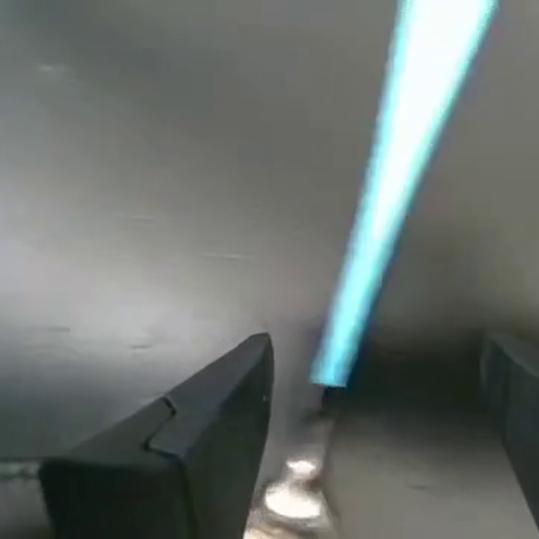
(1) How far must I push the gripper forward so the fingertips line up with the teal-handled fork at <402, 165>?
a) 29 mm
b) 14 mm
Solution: a) 29 mm
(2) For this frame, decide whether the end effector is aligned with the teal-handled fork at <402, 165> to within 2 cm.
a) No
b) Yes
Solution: a) No
